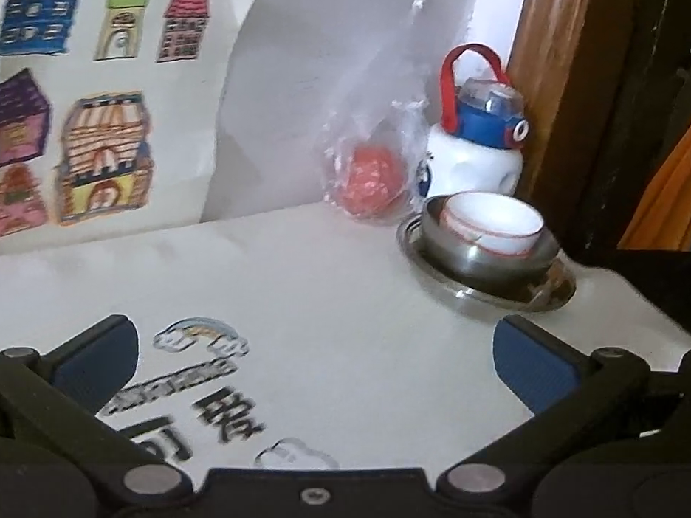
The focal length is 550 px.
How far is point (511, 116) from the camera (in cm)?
52.8
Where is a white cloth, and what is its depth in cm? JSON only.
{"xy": [356, 373], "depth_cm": 34.6}
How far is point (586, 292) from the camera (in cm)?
49.6
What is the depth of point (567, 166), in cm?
67.1
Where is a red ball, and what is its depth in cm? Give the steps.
Location: (376, 176)
Opposite edges: (361, 217), (387, 147)
Apparent span = sqrt((387 - 361)^2 + (217 - 147)^2) = 75 px
Actual span: about 7.4 cm
Distance = focal length * actual span / apparent span = 550 * 7.4 / 75 = 54.3 cm
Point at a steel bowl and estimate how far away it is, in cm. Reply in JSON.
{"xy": [463, 260], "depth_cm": 42.7}
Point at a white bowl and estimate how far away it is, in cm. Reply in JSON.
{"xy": [500, 223], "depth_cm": 45.1}
